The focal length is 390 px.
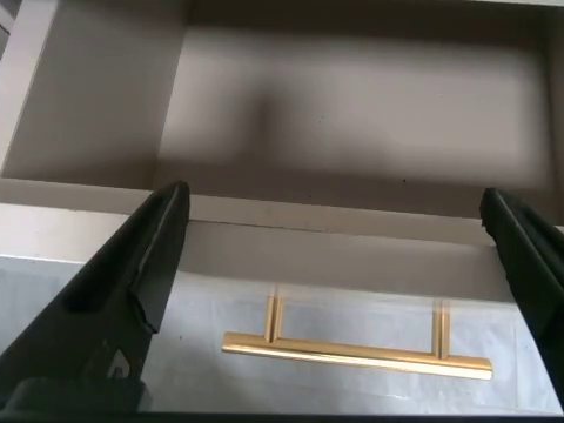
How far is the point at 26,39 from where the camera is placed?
8.47 inches

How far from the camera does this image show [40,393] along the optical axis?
63 millimetres

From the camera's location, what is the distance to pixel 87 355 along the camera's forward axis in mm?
73

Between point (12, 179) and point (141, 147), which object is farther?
point (141, 147)

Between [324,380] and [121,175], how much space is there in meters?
0.445

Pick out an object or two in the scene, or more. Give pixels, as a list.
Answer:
- gold handle (360, 353)

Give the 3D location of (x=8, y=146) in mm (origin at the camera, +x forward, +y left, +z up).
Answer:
(191, 129, 31)

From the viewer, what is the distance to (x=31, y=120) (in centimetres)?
20.9

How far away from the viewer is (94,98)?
26.4 cm

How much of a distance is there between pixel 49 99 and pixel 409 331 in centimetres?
56.5

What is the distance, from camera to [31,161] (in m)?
0.206

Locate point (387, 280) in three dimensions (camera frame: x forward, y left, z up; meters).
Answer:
(0.143, -0.040, -0.026)

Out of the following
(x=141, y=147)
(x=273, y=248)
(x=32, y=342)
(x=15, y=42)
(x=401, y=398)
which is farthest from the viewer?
(x=401, y=398)

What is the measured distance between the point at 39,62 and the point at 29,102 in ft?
0.076

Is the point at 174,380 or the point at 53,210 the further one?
the point at 174,380

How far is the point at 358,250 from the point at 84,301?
0.094m

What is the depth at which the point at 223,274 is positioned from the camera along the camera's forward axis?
0.485 ft

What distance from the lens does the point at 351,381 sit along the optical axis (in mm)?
580
